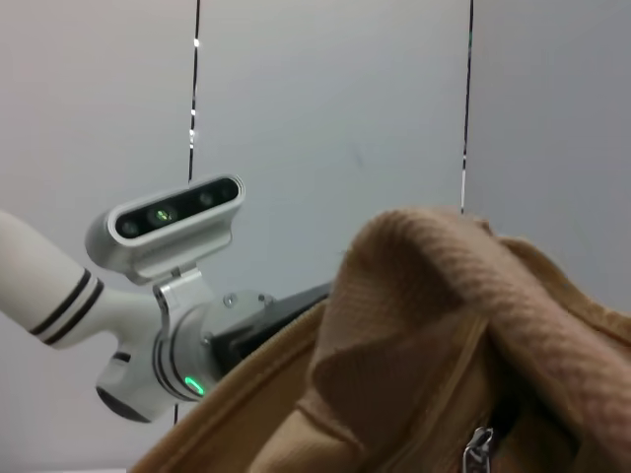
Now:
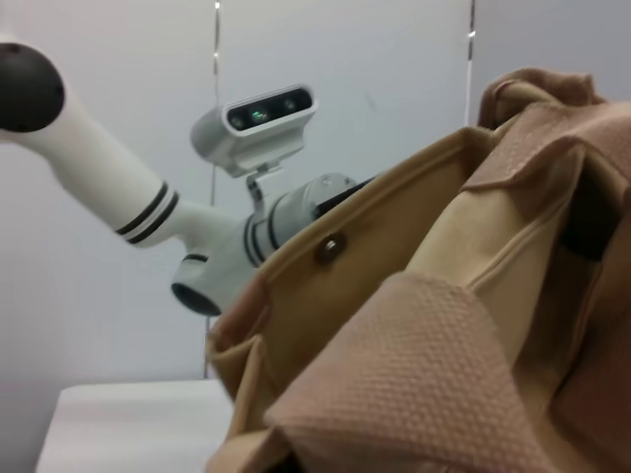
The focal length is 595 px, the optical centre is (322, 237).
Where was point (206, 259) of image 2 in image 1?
[128, 362]
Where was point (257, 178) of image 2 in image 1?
[164, 288]
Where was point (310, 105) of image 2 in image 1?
[234, 196]
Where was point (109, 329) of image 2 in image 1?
[73, 405]
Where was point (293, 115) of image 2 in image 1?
[209, 212]
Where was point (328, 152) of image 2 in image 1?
[314, 211]
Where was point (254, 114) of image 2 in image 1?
[158, 215]
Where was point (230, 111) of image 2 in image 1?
[120, 218]
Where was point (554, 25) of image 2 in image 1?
[553, 78]
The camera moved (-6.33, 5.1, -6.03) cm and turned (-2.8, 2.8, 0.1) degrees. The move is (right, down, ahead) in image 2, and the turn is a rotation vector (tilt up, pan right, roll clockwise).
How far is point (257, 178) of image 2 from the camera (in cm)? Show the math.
In image 1: (164, 288)
Lens distortion: small
Corrected for the turn = (164, 288) rotated by (2.8, -2.8, -0.1) degrees = (133, 260)
Shift in x = 133 − 257 = -124 px
Pixels from centre = 133 − 322 = -189 px
Depth = (focal length × move right − pixels from centre × move ahead) ÷ shift = (595 × (-6.33) − (-189) × (-6.03)) ÷ (-124) = (-3766.35 − 1139.67) ÷ (-124) = -4906.02 ÷ (-124) = 39.6 cm
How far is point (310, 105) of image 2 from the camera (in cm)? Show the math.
In image 1: (234, 196)
Lens distortion: small
Corrected for the turn = (234, 196) rotated by (2.8, -2.8, -0.1) degrees = (203, 166)
Shift in x = 203 − 310 = -107 px
Pixels from centre = 203 − 322 = -119 px
Depth = (focal length × move right − pixels from centre × move ahead) ÷ shift = (595 × (-6.33) − (-119) × (-6.03)) ÷ (-107) = (-3766.35 − 717.57) ÷ (-107) = -4483.92 ÷ (-107) = 41.9 cm
